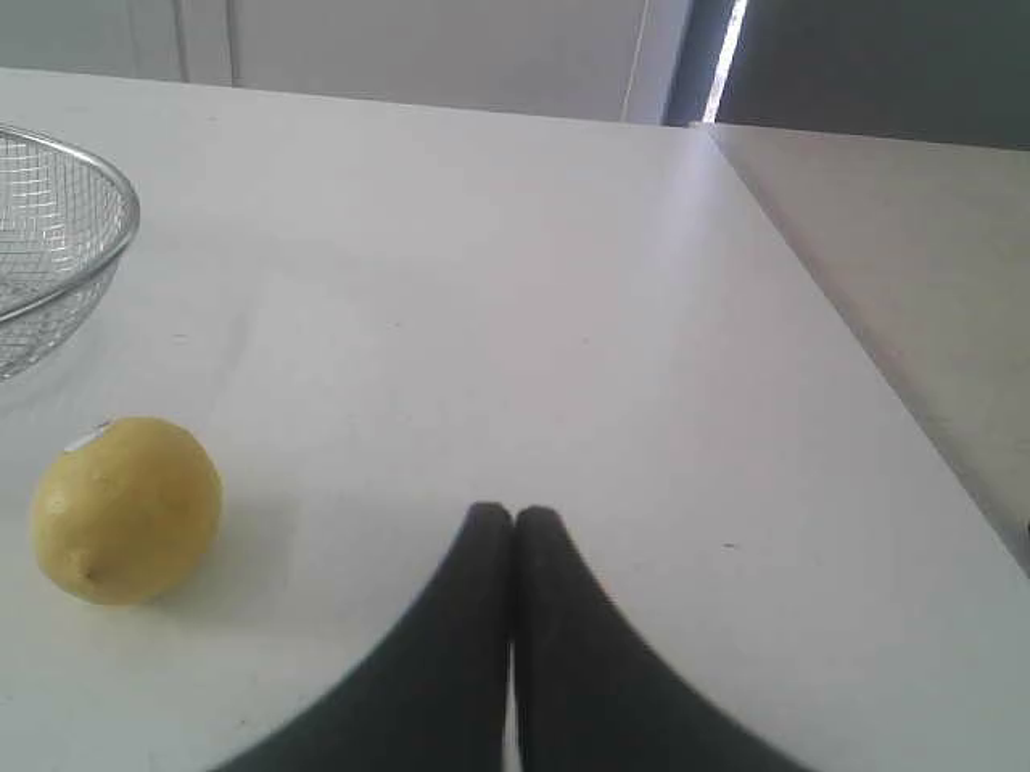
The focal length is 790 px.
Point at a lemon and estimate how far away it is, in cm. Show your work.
Position in the image: (124, 509)
Edges: (81, 442), (173, 589)
Span in pixels = sqrt((173 - 81)^2 + (589 - 442)^2) = 173 px
Physical span: about 5.8 cm
Depth = focal length * physical span / span in pixels = 790 * 5.8 / 173 = 26.5 cm
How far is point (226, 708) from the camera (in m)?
0.249
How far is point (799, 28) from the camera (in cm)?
94.1
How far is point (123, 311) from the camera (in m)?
0.411
